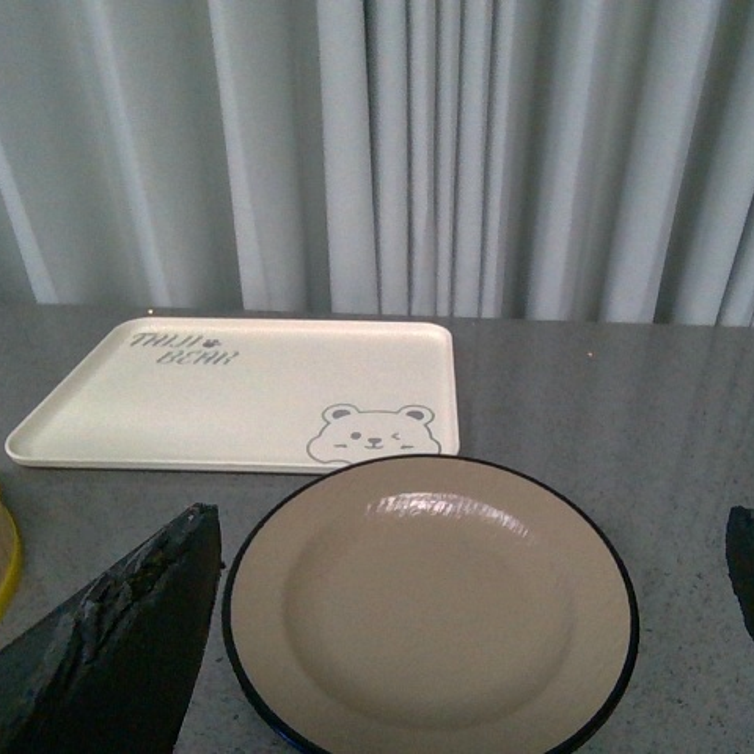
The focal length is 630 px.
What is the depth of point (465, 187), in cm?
66.6
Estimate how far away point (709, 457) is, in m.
0.518
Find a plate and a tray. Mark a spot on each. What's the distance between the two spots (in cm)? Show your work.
Plate: at (424, 603), depth: about 36.9 cm
Tray: at (288, 396), depth: about 59.8 cm
Offset across the image: about 17.2 cm
Depth offset = 59.8 - 36.9 = 22.9 cm
Straight-line distance = sqrt(offset across the image^2 + depth offset^2) = sqrt(17.2^2 + 22.9^2) = 28.6 cm
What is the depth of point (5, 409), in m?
0.582
